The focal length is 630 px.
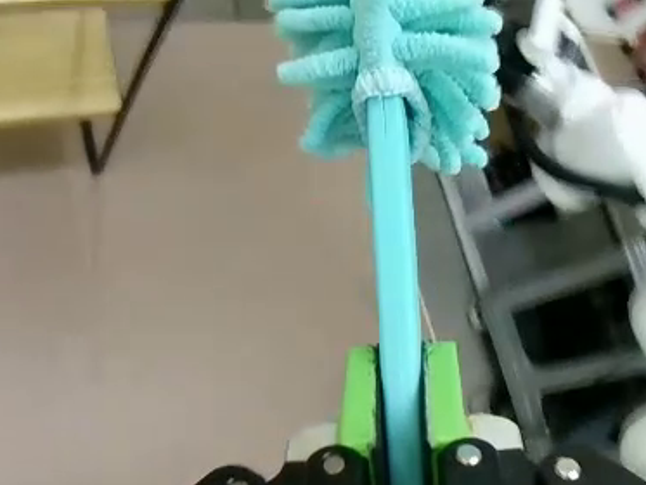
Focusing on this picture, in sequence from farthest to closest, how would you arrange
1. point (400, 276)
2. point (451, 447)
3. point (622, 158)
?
1. point (622, 158)
2. point (400, 276)
3. point (451, 447)

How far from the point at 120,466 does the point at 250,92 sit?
509 mm

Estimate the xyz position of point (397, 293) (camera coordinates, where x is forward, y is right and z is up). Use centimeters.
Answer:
(13.8, 1.6, -1.1)

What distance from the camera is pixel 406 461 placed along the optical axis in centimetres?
12.8

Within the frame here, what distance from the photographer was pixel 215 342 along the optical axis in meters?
0.724

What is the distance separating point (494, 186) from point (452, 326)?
0.516 meters

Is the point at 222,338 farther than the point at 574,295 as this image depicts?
No

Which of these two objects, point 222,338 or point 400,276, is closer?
point 400,276

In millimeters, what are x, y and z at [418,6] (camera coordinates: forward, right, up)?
(138, 22, 55)

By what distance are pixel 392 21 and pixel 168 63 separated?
0.716 m

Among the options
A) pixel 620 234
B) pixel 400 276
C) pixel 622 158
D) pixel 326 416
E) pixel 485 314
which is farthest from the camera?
pixel 620 234

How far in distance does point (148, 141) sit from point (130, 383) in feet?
0.959

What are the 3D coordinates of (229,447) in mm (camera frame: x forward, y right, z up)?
(695, -109, -236)

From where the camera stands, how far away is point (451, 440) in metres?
0.110

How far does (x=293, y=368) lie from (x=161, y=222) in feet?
0.775

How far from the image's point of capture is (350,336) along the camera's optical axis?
0.814 metres

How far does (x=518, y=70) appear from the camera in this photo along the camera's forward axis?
70.5 centimetres

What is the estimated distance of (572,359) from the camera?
2054 millimetres

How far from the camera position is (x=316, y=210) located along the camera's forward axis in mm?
842

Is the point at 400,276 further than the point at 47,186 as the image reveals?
No

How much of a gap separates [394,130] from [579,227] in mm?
2534

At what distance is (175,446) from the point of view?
665 mm

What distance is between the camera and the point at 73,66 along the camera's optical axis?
1.817 ft
